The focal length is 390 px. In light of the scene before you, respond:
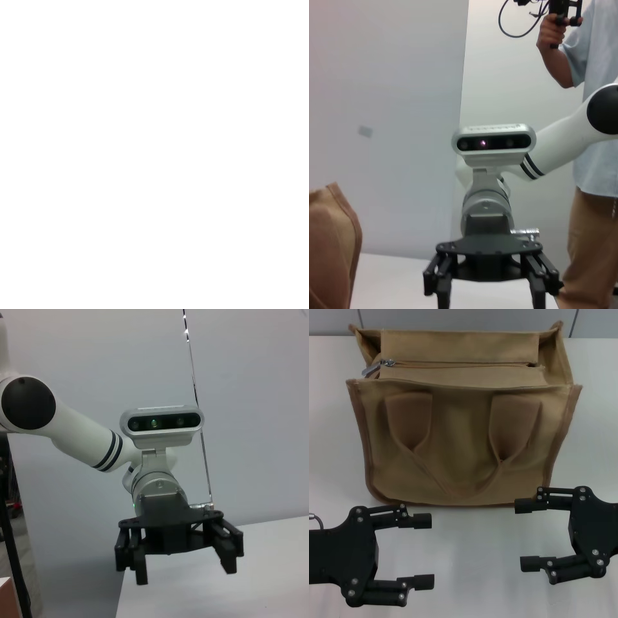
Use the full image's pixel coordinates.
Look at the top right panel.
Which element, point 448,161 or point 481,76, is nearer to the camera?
point 448,161

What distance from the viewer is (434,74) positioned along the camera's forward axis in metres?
0.85

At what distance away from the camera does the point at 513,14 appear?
2.15m

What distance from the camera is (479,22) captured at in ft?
7.02

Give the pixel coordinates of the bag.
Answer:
(310, 244)

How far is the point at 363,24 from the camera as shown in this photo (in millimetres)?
838

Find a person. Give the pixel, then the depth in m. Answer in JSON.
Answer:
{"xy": [613, 161], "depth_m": 1.070}

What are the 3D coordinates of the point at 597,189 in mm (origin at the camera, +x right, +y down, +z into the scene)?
(367, 96, 1108)

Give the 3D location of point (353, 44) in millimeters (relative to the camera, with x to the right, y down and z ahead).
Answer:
(-236, -237, 842)

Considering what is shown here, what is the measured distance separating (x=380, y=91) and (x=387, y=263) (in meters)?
0.37

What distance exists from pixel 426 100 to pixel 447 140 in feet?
0.33

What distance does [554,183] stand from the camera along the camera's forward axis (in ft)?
7.46

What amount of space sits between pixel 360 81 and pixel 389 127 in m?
0.12

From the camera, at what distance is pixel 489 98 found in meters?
2.18

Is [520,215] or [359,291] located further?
[520,215]

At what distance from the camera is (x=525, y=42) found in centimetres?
215.7

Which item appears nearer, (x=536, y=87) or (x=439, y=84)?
(x=439, y=84)

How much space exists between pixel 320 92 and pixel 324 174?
18.1 centimetres

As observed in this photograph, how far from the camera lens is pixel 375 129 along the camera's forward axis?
0.86 m
